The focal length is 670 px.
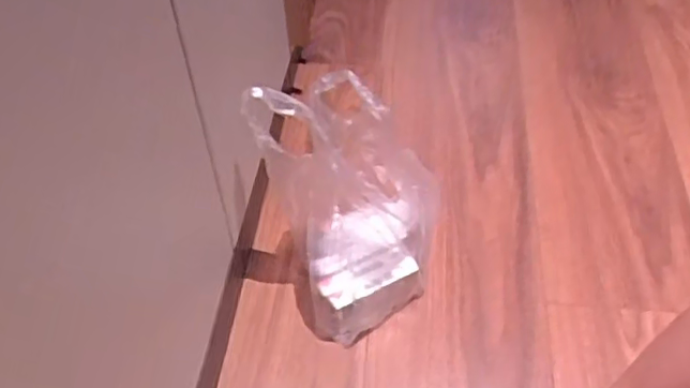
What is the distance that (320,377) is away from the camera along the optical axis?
0.69 meters

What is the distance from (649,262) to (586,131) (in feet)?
0.67

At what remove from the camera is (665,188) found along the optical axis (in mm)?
836

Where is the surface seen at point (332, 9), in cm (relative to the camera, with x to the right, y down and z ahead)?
(-2.0, -29.6, 106.8)

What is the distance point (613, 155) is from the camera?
0.87 metres

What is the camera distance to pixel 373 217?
28.22 inches

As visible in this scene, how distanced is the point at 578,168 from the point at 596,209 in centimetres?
6.3

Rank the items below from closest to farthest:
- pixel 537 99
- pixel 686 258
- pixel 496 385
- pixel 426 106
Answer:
pixel 496 385
pixel 686 258
pixel 537 99
pixel 426 106

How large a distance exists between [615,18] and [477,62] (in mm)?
280

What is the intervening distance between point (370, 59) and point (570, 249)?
1.459 feet

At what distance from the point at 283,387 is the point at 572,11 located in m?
0.77

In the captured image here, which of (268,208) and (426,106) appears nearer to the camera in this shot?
(268,208)

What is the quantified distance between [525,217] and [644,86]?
1.030ft

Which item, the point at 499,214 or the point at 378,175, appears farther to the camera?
the point at 499,214

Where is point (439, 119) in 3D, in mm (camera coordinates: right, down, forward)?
(154, -121, 1085)

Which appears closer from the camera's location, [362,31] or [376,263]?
[376,263]

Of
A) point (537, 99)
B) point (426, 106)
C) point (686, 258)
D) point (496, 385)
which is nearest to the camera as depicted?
point (496, 385)

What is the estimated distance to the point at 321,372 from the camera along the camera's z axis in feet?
2.29

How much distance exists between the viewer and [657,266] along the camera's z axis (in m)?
0.76

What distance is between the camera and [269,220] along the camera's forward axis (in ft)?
2.63

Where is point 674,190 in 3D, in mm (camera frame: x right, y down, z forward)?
(410, -5, 832)

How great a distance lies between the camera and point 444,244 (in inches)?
31.64

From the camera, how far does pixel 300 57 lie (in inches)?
41.02
